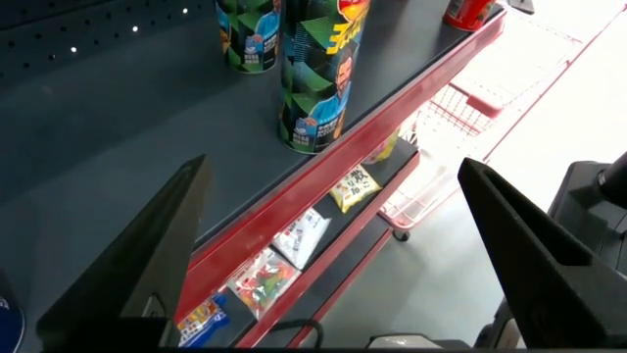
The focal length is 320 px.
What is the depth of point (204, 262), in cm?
26.1
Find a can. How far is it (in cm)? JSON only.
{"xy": [325, 23], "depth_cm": 24.3}
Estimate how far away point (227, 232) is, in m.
0.267
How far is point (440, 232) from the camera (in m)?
1.395
